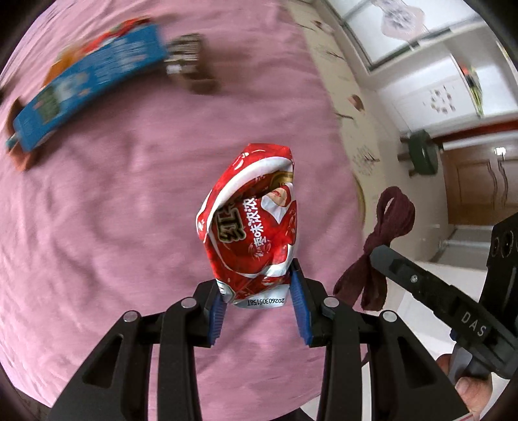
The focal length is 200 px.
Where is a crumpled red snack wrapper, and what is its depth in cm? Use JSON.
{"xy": [253, 226], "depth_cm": 8.7}
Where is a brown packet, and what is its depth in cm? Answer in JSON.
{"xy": [191, 64], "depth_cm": 13.5}
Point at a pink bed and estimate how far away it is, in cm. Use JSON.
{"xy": [113, 210], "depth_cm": 13.8}
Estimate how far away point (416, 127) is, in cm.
100.2
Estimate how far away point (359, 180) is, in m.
0.95
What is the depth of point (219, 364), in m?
0.17
